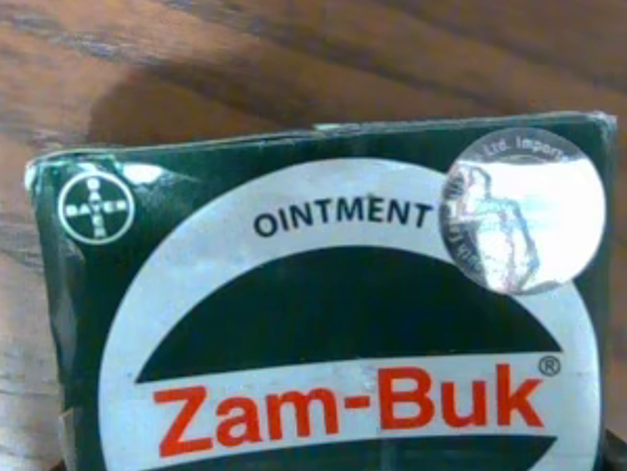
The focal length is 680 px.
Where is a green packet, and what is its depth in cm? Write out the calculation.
Position in the image: (329, 283)
Endpoints: (60, 366), (601, 364)
Size in pixels = sqrt((601 - 60)^2 + (366 - 364)^2) = 541 px
True size: about 5.7 cm
Distance = focal length * true size / size in pixels = 680 * 5.7 / 541 = 7.2 cm
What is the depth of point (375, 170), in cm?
6.9
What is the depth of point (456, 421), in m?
0.070
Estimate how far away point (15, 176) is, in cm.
9.3
